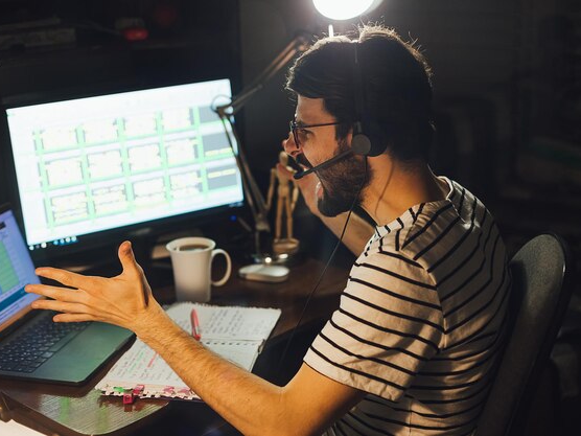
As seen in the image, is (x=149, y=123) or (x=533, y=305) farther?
(x=149, y=123)

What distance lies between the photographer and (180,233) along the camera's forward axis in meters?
1.97

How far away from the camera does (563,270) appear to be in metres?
1.14

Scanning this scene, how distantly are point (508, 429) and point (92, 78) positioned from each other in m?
1.33

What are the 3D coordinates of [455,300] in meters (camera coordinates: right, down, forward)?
(0.25, 0.12, 1.12)

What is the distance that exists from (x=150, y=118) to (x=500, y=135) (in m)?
1.03

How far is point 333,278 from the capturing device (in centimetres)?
178

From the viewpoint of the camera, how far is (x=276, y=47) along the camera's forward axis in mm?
2129

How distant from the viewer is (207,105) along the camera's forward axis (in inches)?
71.9

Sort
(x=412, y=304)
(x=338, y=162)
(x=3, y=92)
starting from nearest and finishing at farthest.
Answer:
(x=412, y=304) < (x=338, y=162) < (x=3, y=92)

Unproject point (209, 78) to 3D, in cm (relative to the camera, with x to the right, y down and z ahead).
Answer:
(-20, -34, 182)

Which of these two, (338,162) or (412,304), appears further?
(338,162)

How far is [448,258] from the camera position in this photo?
1.13 metres

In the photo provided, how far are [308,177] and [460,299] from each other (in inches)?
26.0

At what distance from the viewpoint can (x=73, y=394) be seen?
1.30m

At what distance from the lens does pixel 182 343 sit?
4.03 feet

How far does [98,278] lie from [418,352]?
1.76 feet

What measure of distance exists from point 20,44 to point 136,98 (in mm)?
286

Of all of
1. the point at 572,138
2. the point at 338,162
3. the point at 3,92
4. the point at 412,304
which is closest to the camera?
the point at 412,304

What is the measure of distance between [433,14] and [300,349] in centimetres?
106

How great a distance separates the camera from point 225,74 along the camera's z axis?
1858mm

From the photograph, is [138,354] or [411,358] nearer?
[411,358]

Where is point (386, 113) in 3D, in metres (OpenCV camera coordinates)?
(0.16, -0.17, 1.23)
